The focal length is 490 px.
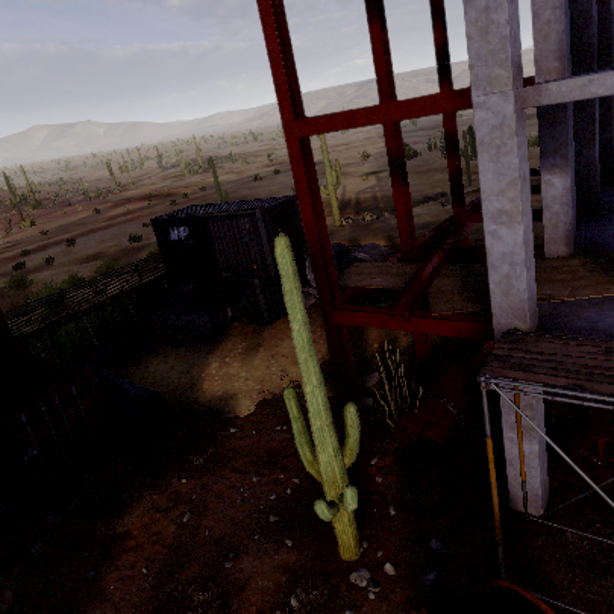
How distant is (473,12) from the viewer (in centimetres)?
643

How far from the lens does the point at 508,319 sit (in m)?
8.06

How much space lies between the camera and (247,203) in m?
19.8

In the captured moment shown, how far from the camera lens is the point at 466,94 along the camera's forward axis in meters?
7.06

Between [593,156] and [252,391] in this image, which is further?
[252,391]

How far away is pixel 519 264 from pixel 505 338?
4.00ft

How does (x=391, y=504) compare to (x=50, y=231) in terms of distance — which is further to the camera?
(x=50, y=231)

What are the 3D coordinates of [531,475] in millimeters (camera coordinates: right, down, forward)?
(4224, 3118, 9105)

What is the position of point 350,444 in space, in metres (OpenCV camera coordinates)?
(0.83, 2.48, 9.07)

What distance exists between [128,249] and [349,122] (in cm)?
5237

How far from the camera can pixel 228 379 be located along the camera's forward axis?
16636 millimetres

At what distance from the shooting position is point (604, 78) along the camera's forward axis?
6.08 metres

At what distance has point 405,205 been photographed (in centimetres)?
1290

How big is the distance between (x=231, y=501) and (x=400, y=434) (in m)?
4.24

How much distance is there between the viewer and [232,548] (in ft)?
34.1

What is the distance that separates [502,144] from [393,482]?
761 cm

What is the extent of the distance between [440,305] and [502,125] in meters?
3.80

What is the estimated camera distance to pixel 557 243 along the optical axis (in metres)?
10.8

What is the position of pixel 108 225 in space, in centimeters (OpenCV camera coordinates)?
(-3018, -1285, 7563)

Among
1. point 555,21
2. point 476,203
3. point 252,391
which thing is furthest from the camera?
point 476,203

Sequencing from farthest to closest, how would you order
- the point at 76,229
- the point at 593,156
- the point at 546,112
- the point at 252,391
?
1. the point at 76,229
2. the point at 252,391
3. the point at 593,156
4. the point at 546,112

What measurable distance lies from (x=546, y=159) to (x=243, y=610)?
422 inches

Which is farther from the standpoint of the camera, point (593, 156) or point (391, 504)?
point (593, 156)
